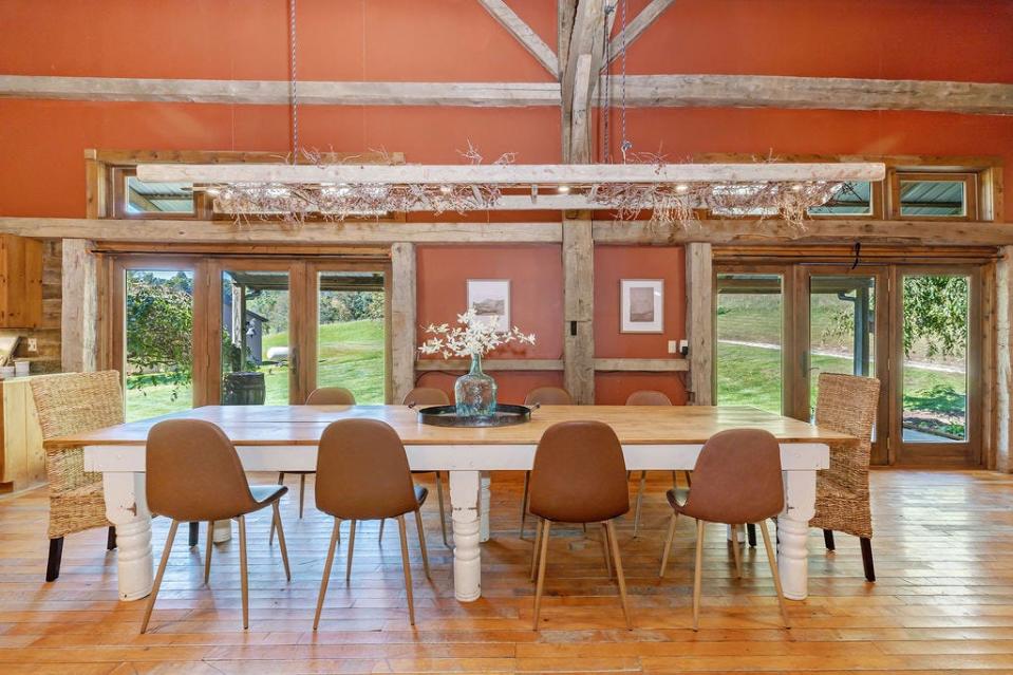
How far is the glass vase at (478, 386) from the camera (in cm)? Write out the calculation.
Opposite edges: (475, 353), (475, 418)
Actual span ≈ 40.0 cm
Span in the image = 418 - 353 = 65 px
Focal length ≈ 480 px
Distance = focal length * actual span / span in the image = 480 * 40.0 / 65 = 295.4 cm
